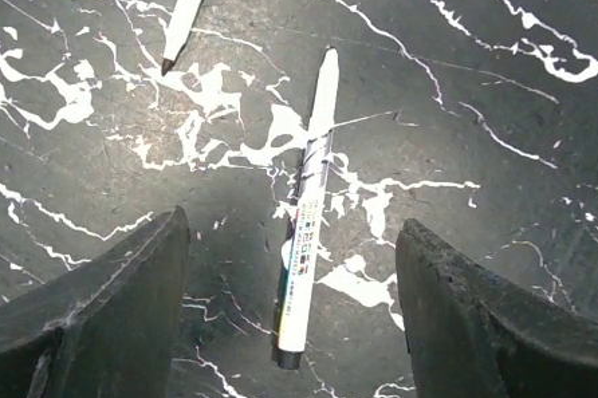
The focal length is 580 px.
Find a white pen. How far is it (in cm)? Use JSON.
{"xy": [301, 249], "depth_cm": 23.3}
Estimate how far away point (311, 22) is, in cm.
24.3
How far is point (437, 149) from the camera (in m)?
0.250
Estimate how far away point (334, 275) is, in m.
0.239
